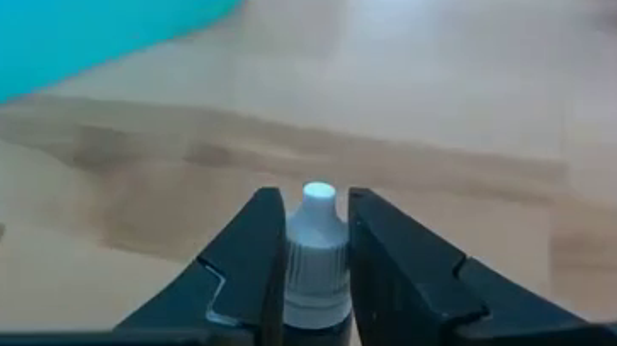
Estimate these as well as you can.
### camera to the spot at (305, 233) distance pls
(1) 72 millimeters (2) 104 millimeters
2

### camera to the spot at (196, 284) distance pls
(1) 34 millimeters (2) 69 millimeters (3) 141 millimeters
2

### camera to the white cap at (315, 246) distance pls
(1) 104 millimeters (2) 151 millimeters
1

### camera to the spot at (55, 167) distance pls
(1) 91 millimeters (2) 20 millimeters (3) 196 millimeters (4) 43 millimeters
3

### camera to the spot at (228, 168) distance pls
(1) 191 millimeters (2) 106 millimeters
1

### camera to the spot at (503, 109) distance pls
(1) 367 millimeters (2) 105 millimeters (3) 196 millimeters (4) 689 millimeters
3

### Along the viewing direction, how far away is the spot at (31, 207)?
(1) 546 millimeters (2) 188 millimeters (3) 110 millimeters (4) 320 millimeters
2

